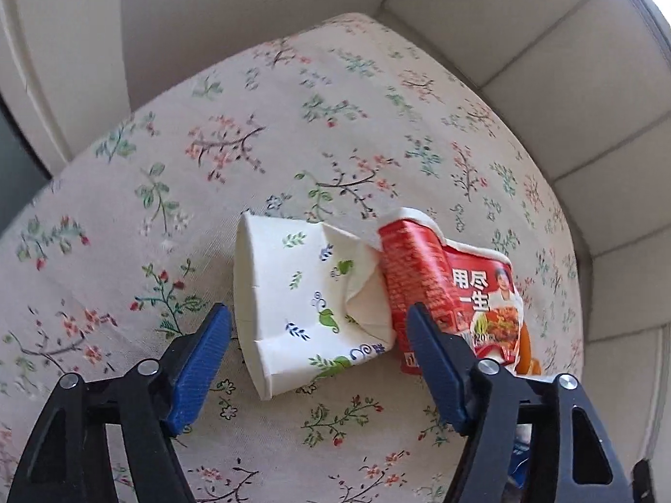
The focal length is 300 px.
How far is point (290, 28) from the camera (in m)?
0.48
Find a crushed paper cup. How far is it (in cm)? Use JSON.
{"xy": [309, 289], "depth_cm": 13.8}
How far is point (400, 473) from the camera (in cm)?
15.5
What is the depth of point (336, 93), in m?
0.23
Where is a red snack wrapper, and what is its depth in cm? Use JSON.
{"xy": [465, 287], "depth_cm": 18.0}
